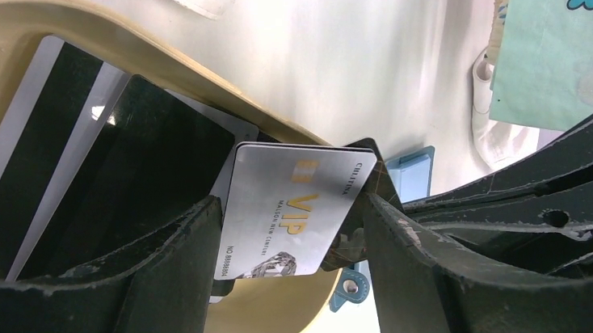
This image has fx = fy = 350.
Seen in this image, does the gripper lie left or right of the tan tray seen at (x=1, y=23)? Answer: right
To get to the silver VIP card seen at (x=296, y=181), must the tan tray seen at (x=1, y=23) move right or left in the picture? Answer: right
In the camera image, is the silver VIP card up or down from the tan tray seen at (x=1, y=23)? Answer: down
